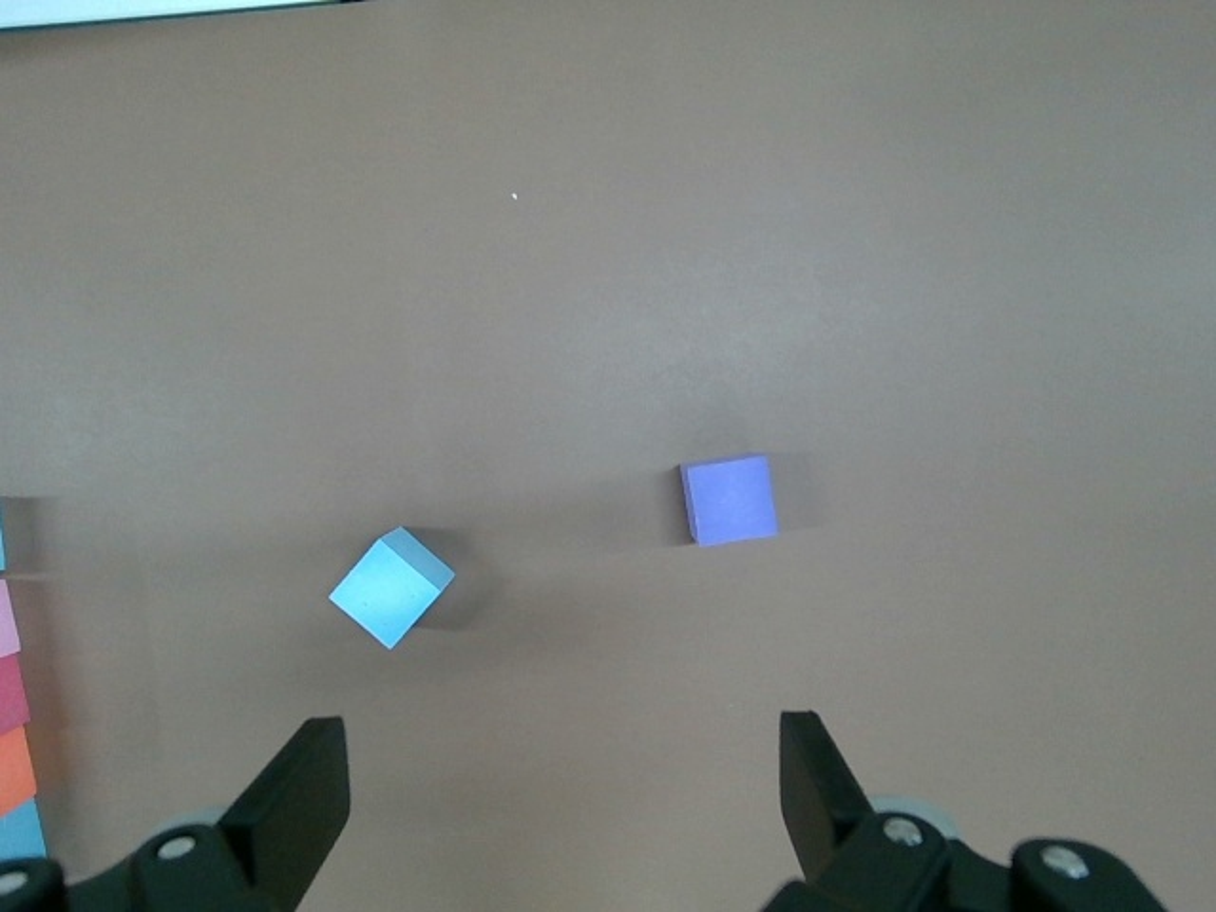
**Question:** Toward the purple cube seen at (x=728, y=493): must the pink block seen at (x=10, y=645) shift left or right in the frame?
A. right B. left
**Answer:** A. right

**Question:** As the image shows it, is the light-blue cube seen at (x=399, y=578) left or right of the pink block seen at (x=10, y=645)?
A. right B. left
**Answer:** A. right

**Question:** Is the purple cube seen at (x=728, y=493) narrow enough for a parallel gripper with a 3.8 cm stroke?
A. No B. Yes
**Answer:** A. No

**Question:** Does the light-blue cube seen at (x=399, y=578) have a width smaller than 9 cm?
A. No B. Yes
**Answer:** B. Yes

